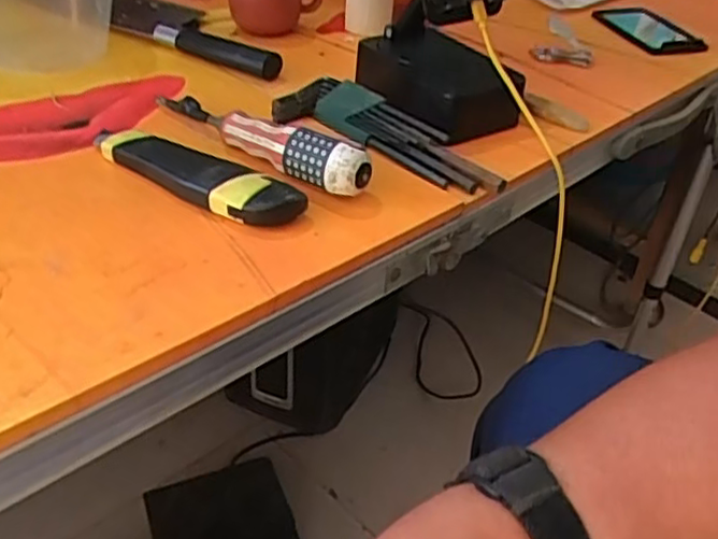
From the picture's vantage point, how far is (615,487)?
0.266 meters

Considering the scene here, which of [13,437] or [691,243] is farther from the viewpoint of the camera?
[691,243]

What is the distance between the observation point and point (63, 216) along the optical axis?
0.411 meters

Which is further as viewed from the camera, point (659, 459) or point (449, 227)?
point (449, 227)

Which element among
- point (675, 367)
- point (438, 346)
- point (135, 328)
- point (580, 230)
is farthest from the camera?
point (580, 230)

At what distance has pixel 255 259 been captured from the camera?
393mm

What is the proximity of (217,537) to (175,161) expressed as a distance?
1.552 feet

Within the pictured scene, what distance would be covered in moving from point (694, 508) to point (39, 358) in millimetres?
273

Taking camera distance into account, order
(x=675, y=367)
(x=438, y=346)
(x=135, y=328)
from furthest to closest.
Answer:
(x=438, y=346) → (x=135, y=328) → (x=675, y=367)

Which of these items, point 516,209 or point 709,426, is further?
point 516,209

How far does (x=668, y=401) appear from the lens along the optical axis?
0.289 metres

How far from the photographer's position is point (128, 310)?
35.2 centimetres

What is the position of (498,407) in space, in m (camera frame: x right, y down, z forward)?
(0.082, 0.081, 0.430)

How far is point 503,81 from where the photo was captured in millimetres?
497

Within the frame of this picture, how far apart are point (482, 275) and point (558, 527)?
878 mm

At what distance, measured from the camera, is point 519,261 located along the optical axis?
126.4cm

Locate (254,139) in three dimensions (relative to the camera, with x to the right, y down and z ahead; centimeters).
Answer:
(-6.6, -8.2, 46.2)

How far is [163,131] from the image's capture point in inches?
20.32

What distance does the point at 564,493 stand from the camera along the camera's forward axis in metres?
0.265

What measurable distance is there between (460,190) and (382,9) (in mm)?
326

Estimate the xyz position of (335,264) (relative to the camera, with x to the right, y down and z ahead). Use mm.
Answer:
(-12, -3, 394)

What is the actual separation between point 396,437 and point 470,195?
1.932 ft

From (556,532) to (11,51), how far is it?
1.779 feet
